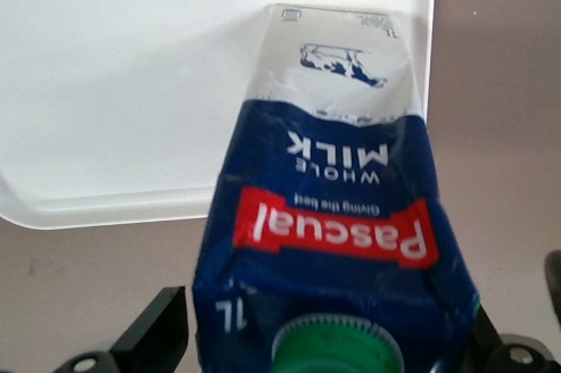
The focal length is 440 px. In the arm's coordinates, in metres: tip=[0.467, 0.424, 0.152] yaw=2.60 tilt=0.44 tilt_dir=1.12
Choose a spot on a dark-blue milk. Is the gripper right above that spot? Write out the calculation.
Dark-blue milk: at (332, 209)
Going straight down, the gripper lands at: (317, 100)
Gap right in the picture ≈ 0.007 m
Gap up in the picture ≈ 0.049 m, ignoring height (the point only appears below the landing spot because of the viewpoint)
Picture right, in the arm's axes = (cos(yaw), sin(yaw)) = (cos(2.60), sin(2.60)) = (-0.857, 0.516)
Picture up, in the arm's axes = (-sin(yaw), cos(yaw)) = (-0.516, -0.857)
Move = gap right × picture right + gap up × picture up = 0.007 × (-0.857, 0.516) + 0.049 × (-0.516, -0.857) = (-0.031, -0.038) m
Goal = tip + move = (0.467, 0.424) + (-0.031, -0.038) = (0.436, 0.386) m
Distance to move = √((-0.031)² + (-0.038)²) = 0.049 m
Lined up (within 0.02 m)? 0.049 ≥ 0.02, so no
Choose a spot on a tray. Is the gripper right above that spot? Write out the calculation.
Tray: at (116, 84)
Going straight down, the gripper lands at: (317, 100)
Gap right in the picture ≈ -0.125 m
Gap up in the picture ≈ 0.018 m
Picture right, in the arm's axes = (cos(yaw), sin(yaw)) = (cos(2.60), sin(2.60)) = (-0.857, 0.516)
Picture up, in the arm's axes = (-sin(yaw), cos(yaw)) = (-0.516, -0.857)
Move = gap right × picture right + gap up × picture up = -0.125 × (-0.857, 0.516) + 0.018 × (-0.516, -0.857) = (0.098, -0.080) m
Goal = tip + move = (0.467, 0.424) + (0.098, -0.080) = (0.565, 0.344) m
Distance to move = √(0.098² + (-0.080)²) = 0.127 m
Lined up (within 0.02 m)? 0.127 ≥ 0.02, so no
